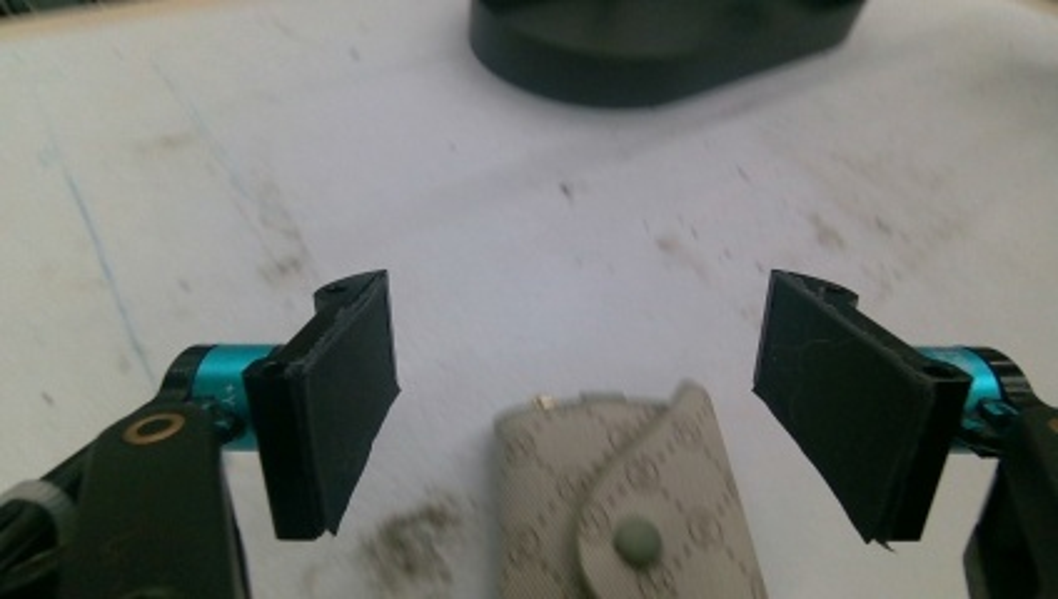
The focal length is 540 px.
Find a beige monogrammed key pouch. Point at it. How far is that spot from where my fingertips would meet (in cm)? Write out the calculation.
Where the fingertips would meet: pixel (575, 335), depth ~ 11.4 cm
Beige monogrammed key pouch: pixel (627, 530), depth ~ 13.2 cm
Ahead = object depth - fingertip depth = 13.2 - 11.4 = 1.8 cm
Right of the fingertips ~ 1.4 cm
Down from the fingertips ~ 4.9 cm
Distance = sqrt(ahead**2 + right**2 + down**2) = sqrt(1.8**2 + 1.4**2 + 4.9**2) = 5.4 cm
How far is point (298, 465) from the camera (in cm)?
7.1
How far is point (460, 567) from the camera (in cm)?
14.2
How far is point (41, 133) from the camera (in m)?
0.238
